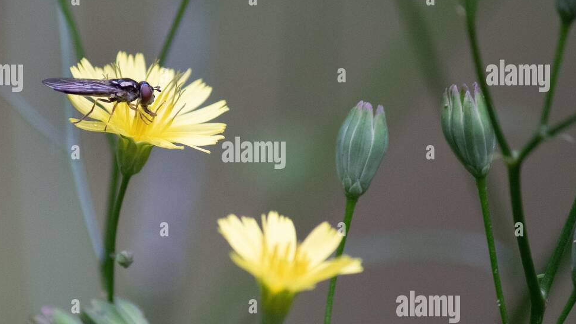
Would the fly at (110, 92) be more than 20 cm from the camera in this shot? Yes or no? no
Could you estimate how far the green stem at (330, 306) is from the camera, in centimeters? 9.1
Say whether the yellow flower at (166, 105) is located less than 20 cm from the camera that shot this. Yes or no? yes
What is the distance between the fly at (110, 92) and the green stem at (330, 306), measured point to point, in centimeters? 3.0
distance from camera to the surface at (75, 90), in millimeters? 105
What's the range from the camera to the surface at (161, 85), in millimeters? 111
